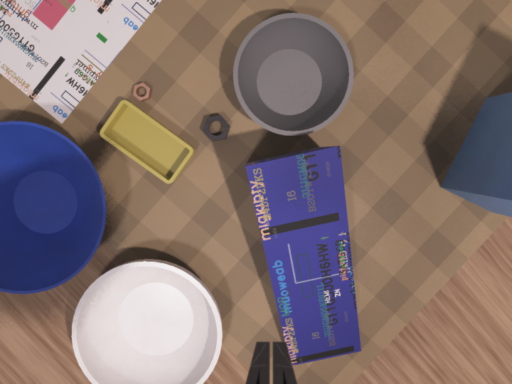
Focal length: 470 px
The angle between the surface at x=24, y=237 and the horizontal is 49 deg.
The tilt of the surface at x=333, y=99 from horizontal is 68 deg.
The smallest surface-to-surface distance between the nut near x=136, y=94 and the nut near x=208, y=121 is 5.0 centimetres.
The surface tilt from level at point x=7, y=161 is 50 deg.
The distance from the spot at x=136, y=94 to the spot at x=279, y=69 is 11.7 centimetres.
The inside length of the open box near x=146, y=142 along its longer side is 6.3 centimetres.
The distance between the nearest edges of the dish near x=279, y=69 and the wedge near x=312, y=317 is 1.2 centimetres.
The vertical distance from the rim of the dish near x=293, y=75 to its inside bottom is 3.6 centimetres.
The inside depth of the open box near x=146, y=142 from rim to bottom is 1.6 centimetres.
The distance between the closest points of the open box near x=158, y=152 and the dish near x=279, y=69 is 5.3 centimetres.
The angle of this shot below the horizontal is 85 deg.
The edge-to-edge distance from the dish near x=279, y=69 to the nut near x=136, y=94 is 7.3 centimetres.
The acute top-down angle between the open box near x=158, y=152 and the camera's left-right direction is 36 deg.
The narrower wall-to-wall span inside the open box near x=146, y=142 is 2.9 centimetres.
